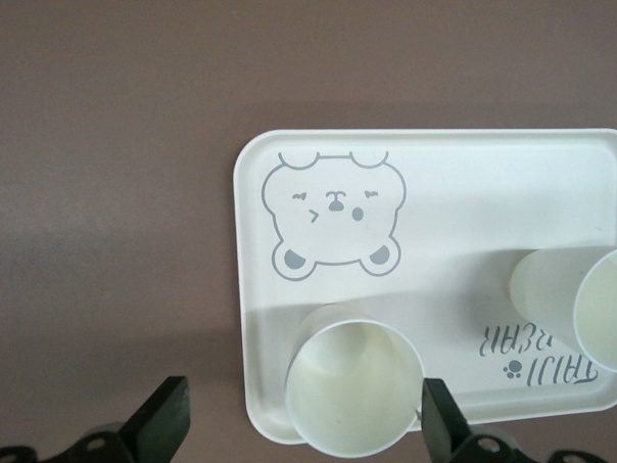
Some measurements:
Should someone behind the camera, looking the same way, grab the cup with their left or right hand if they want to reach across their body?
Left
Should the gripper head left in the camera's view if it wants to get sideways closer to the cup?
No
